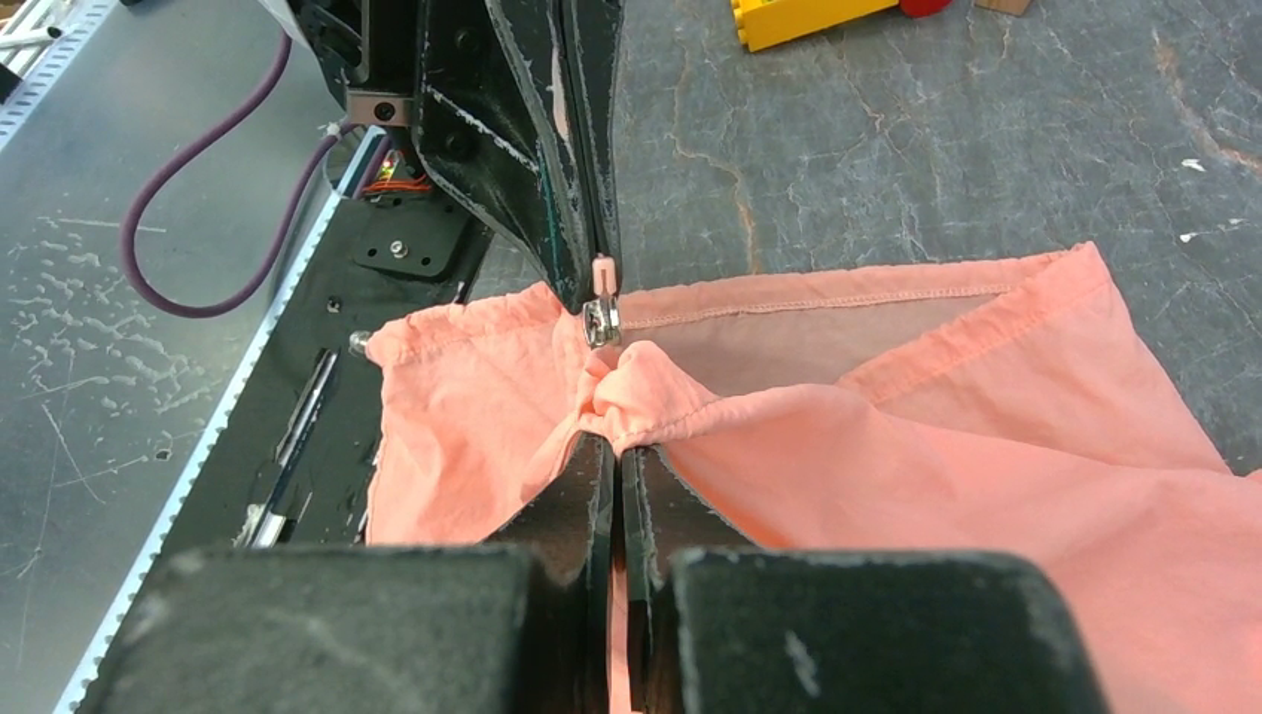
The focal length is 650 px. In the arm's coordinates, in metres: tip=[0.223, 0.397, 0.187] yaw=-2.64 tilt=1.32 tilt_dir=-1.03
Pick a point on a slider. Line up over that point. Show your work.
Slider: at (603, 316)
Where the gripper would land: (620, 431)
Gap right in the image ≈ -0.005 m
Gap up in the image ≈ 0.029 m
Image right, in the arm's axes = (cos(yaw), sin(yaw)) = (cos(-2.64), sin(-2.64)) = (-0.877, -0.481)
Image up, in the arm's axes = (-sin(yaw), cos(yaw)) = (0.481, -0.877)
Move = gap right × image right + gap up × image up = -0.005 × (-0.877, -0.481) + 0.029 × (0.481, -0.877) = (0.018, -0.023) m
Goal = tip + move = (0.223, 0.397) + (0.018, -0.023) = (0.241, 0.374) m
Length of the move = √(0.018² + (-0.023)²) = 0.029 m
Lined up before moving (within 0.02 m)? 0.029 ≥ 0.02, so no
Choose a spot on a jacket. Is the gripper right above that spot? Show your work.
Jacket: at (619, 438)
Where the gripper would land: (620, 431)
Gap right in the image ≈ 0.003 m
Gap up in the image ≈ -0.009 m
Image right, in the arm's axes = (cos(yaw), sin(yaw)) = (cos(-2.64), sin(-2.64)) = (-0.877, -0.481)
Image up, in the arm's axes = (-sin(yaw), cos(yaw)) = (0.481, -0.877)
Move = gap right × image right + gap up × image up = 0.003 × (-0.877, -0.481) + (-0.009) × (0.481, -0.877) = (-0.007, 0.006) m
Goal = tip + move = (0.223, 0.397) + (-0.007, 0.006) = (0.216, 0.403) m
Length of the move = √((-0.007)² + 0.006²) = 0.009 m
Lined up (within 0.02 m)? 0.009 < 0.02, so yes
